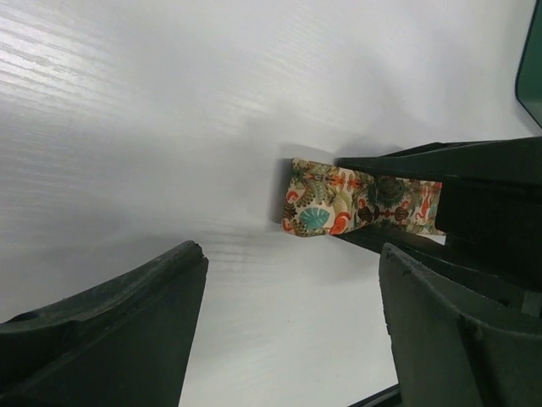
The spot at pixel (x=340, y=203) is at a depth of 7.9 in.
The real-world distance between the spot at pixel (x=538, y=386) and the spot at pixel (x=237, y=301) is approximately 6.8 in.
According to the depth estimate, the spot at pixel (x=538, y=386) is 1.9 in from the camera.
